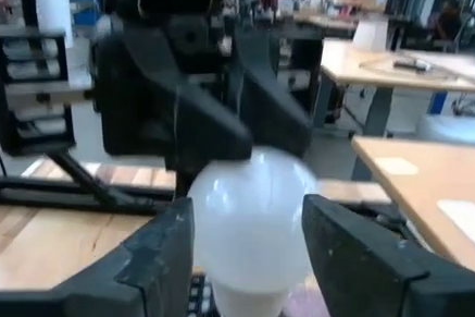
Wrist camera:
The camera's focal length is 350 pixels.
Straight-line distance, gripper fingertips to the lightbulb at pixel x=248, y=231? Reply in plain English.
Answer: 1.7 centimetres in a straight line.
